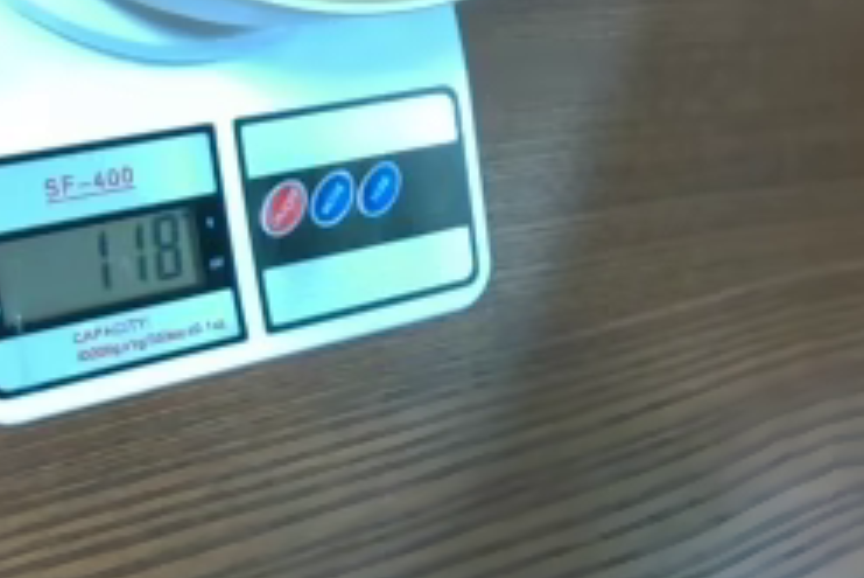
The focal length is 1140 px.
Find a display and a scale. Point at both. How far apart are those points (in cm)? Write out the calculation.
Display: at (89, 267), depth ≈ 27.3 cm
Scale: at (197, 183), depth ≈ 28.2 cm
Gap in the image plane ≈ 3.3 cm
Depth gap = 28.2 - 27.3 = 0.9 cm
Distance = √(gap in the image plane² + depth gap²) = √(3.3² + 0.9²) = 3.4 cm
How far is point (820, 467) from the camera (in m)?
0.395
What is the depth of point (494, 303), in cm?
34.1
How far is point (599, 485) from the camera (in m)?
0.356
